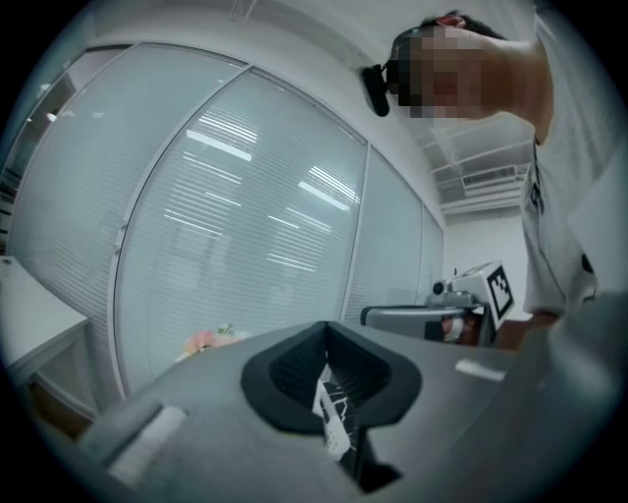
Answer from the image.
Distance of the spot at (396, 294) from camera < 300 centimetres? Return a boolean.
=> true
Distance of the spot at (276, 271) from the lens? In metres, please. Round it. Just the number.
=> 0.68
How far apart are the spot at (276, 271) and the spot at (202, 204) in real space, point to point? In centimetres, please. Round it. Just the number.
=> 44
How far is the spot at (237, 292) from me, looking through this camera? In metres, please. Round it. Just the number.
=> 0.58
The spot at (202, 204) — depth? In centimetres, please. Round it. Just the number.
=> 51
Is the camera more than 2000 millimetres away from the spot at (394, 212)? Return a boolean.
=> false
